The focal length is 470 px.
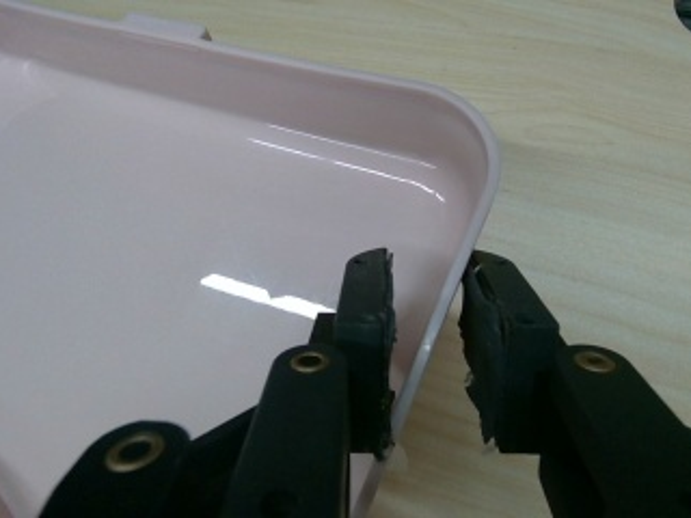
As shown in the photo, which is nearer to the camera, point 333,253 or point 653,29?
point 333,253

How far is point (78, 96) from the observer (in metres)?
0.199

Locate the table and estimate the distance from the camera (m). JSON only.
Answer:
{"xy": [683, 171], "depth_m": 0.181}

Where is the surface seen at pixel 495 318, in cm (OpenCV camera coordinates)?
(2.5, 1.0, 7.7)

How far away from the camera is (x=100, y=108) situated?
19.7 centimetres

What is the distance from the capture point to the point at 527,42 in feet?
0.724

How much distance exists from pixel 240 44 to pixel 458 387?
221 millimetres

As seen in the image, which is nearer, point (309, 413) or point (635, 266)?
point (309, 413)

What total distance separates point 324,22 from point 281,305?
0.586 ft

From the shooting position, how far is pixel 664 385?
0.161 meters

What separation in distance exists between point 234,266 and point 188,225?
0.081 feet

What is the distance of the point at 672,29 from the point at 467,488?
0.721 ft

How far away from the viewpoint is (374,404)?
7.7cm

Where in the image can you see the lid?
(124, 268)

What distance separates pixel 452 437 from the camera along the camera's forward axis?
0.178 m

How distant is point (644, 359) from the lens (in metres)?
0.166

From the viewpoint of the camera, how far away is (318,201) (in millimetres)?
170

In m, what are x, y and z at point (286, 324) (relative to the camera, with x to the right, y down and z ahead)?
(-0.019, 0.021, 0.154)
